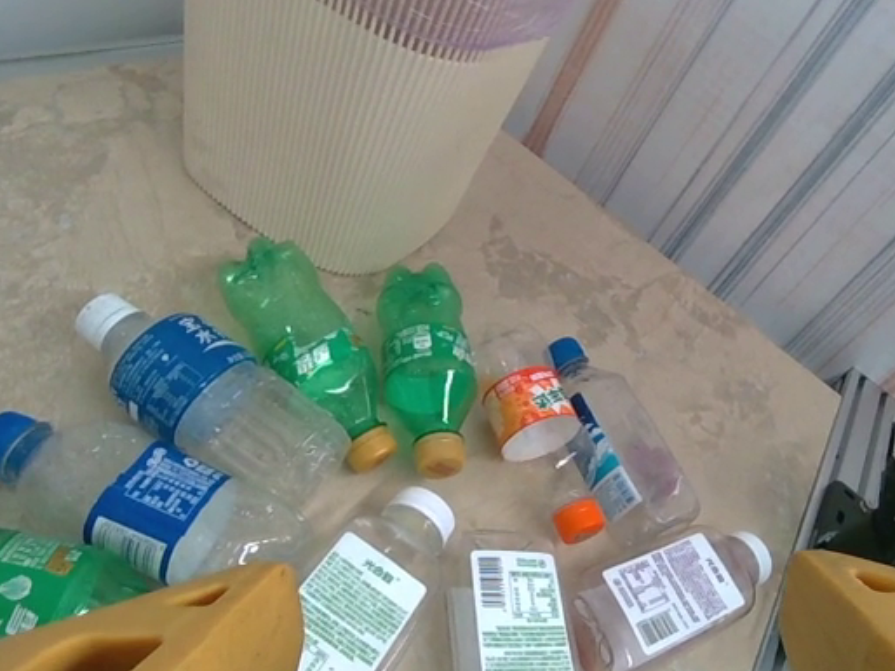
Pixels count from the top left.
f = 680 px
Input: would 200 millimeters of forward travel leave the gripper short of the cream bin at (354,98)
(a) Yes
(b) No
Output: a
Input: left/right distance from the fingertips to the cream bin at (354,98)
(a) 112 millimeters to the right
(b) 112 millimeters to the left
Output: b
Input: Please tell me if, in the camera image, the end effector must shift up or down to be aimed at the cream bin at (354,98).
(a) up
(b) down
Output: a
